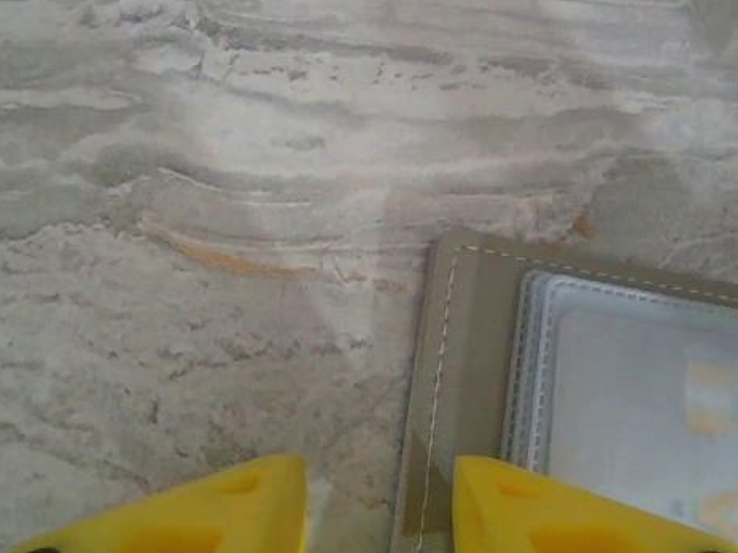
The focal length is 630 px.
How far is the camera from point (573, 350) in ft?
0.342

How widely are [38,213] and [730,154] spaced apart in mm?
129

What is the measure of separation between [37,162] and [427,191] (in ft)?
0.205

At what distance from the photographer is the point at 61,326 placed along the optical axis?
91 millimetres

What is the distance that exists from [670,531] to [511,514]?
0.017 metres

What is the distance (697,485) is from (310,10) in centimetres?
10.3

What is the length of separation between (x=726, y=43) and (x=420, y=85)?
0.071m

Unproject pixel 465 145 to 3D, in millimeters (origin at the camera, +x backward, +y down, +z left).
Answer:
(-112, -24, -17)

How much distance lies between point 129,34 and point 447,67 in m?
0.055

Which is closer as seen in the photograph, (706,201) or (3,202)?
(3,202)

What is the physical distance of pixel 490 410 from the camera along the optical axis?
0.334ft

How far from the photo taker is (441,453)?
0.100 metres

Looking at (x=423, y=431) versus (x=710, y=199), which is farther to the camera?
(x=710, y=199)

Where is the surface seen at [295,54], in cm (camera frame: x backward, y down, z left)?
(-10.7, -3.8, 1.3)

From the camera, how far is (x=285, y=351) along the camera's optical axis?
9.8cm

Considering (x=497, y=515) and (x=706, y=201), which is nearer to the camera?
(x=497, y=515)

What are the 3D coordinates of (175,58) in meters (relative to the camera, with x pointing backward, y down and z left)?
(-0.101, -0.036, 0.032)

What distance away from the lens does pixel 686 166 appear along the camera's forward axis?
123 millimetres

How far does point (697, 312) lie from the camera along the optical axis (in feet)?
0.357

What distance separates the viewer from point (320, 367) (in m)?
0.099

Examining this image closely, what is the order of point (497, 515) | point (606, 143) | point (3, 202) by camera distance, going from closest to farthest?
1. point (497, 515)
2. point (3, 202)
3. point (606, 143)

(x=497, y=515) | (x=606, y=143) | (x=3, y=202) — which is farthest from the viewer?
(x=606, y=143)

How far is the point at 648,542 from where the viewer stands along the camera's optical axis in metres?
0.065
